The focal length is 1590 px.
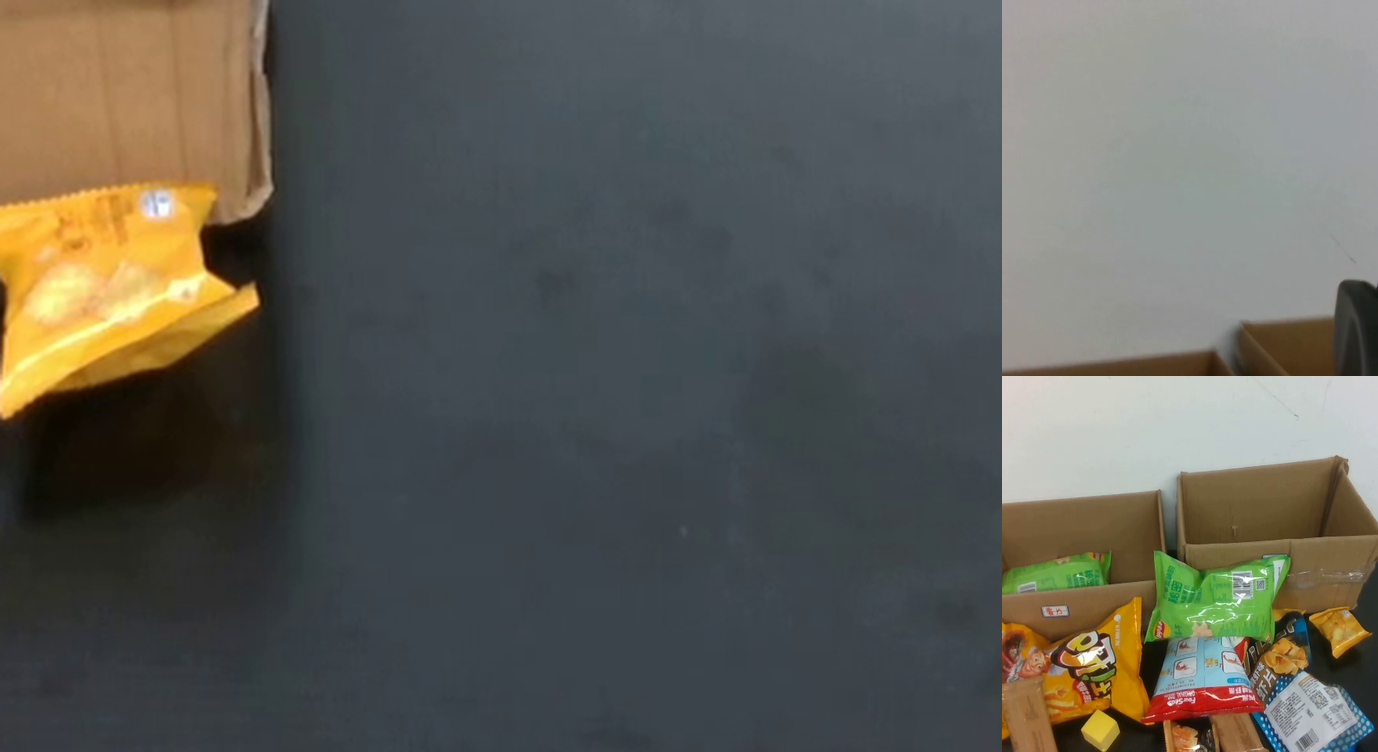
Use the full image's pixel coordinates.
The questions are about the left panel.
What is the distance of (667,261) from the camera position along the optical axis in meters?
0.503

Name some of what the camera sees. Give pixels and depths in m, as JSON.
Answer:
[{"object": "black table", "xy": [784, 307], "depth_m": 0.492}, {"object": "small yellow pack", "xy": [99, 286], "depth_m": 0.429}]

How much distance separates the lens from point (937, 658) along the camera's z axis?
39.8 centimetres

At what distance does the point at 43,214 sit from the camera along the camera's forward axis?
46.3 centimetres

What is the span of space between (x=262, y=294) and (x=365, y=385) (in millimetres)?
49

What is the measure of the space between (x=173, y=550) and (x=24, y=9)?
0.489 feet

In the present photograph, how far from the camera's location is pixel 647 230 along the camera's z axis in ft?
1.686

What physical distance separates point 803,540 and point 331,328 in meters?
0.147

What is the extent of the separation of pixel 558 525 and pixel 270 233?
14.2cm

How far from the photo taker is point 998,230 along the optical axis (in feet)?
1.754

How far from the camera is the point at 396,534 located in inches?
16.08

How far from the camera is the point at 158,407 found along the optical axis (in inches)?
17.02

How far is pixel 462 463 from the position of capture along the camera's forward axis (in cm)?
42.9

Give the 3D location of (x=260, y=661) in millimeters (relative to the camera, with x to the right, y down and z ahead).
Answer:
(-56, 67, 375)

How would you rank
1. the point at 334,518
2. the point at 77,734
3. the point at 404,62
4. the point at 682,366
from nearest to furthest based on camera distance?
the point at 77,734 < the point at 334,518 < the point at 682,366 < the point at 404,62

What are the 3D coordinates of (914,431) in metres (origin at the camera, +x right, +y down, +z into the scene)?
(0.118, 0.016, 0.458)

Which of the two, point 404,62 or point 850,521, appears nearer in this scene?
point 850,521

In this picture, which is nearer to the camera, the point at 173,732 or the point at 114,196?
the point at 173,732
